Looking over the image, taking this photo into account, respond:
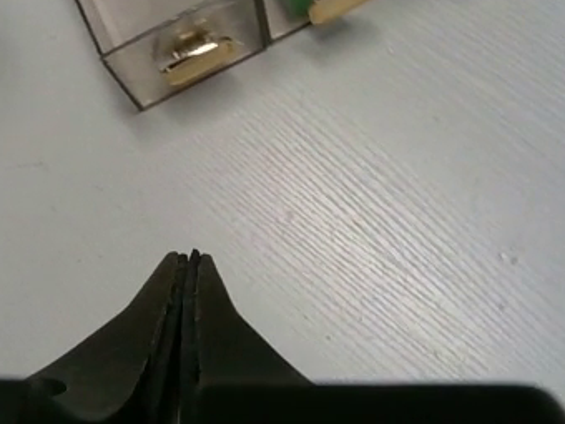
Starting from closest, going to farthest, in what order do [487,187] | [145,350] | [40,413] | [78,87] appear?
[40,413]
[145,350]
[487,187]
[78,87]

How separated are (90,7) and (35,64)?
4.6 centimetres

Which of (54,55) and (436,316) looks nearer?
(436,316)

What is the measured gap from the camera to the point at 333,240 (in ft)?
1.075

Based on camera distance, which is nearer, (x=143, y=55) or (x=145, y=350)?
(x=145, y=350)

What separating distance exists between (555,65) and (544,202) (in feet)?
0.239

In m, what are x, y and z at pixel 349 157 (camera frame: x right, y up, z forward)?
(0.034, 0.028, 0.338)

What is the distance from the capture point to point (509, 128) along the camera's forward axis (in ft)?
1.103

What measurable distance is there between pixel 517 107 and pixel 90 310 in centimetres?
23.9

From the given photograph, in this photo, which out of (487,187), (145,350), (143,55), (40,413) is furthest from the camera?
(487,187)

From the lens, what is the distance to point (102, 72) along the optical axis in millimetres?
360

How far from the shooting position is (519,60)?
345 mm

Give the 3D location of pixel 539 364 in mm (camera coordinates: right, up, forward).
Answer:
(115, -69, 307)

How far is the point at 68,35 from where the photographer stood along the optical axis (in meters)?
0.367

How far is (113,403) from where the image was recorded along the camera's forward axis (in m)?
0.069

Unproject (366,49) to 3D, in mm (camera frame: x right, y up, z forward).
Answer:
(44, 87, 352)

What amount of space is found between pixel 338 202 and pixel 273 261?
44 millimetres

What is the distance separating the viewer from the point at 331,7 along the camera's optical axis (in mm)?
320

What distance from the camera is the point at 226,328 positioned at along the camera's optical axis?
100mm

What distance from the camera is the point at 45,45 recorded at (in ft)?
1.202

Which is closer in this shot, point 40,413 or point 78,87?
point 40,413

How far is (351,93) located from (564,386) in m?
0.171

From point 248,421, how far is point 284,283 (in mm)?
292
